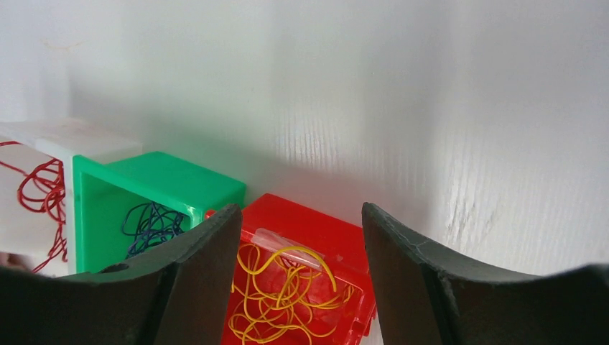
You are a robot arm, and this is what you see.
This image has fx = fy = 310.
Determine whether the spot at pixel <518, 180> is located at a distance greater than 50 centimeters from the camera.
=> no
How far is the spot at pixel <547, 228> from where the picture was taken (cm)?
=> 20.8
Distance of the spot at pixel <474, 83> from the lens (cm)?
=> 20.0
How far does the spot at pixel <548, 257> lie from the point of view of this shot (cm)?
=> 21.2
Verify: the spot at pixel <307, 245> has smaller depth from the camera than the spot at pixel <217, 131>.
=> yes
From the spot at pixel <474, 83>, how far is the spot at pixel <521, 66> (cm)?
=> 2.7
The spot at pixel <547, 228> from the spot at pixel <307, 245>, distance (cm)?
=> 16.3
